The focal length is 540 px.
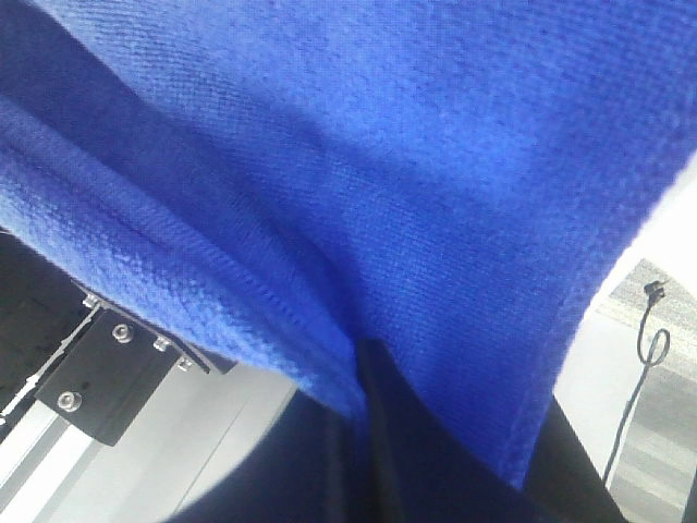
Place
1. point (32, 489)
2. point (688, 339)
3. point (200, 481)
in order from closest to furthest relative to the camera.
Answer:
point (32, 489), point (200, 481), point (688, 339)

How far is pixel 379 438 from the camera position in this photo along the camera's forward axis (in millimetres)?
81

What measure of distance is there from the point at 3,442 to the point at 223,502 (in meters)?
0.286

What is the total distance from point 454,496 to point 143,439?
356 millimetres

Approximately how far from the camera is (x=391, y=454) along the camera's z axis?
0.076 m

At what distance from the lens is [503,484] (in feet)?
0.225

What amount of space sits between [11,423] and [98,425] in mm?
58

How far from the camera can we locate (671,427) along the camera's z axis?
1450 mm

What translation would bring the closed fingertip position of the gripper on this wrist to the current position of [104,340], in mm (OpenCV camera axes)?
(-129, 20, 170)

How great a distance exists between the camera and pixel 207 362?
29.3 cm

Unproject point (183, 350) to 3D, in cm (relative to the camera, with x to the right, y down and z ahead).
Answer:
(-8.5, 5.6, 28.3)

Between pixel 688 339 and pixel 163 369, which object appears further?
pixel 688 339

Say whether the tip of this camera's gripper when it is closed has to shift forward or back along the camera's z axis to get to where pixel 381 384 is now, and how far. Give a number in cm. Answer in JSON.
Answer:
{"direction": "back", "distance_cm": 2.4}

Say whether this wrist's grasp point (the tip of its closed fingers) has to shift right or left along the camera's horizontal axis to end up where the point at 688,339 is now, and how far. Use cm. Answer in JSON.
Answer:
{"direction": "right", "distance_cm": 76.9}

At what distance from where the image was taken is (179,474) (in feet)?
1.172

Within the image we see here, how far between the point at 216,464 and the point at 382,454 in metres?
0.316

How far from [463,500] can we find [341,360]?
4.6 cm

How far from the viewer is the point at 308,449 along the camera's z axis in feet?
0.251

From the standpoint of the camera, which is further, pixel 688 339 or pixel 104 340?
pixel 688 339

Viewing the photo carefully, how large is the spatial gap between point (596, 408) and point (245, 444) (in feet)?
2.489

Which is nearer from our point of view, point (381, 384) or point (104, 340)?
point (381, 384)

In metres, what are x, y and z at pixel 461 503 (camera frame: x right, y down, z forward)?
(0.013, 0.030, 0.063)

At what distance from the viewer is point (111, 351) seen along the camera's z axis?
0.946 feet

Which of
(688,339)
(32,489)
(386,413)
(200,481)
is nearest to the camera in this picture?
(386,413)

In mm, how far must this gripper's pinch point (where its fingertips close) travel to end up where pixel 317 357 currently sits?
24

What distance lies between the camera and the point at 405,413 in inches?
3.44

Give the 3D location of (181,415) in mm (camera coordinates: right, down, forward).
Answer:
(-114, 119, 376)
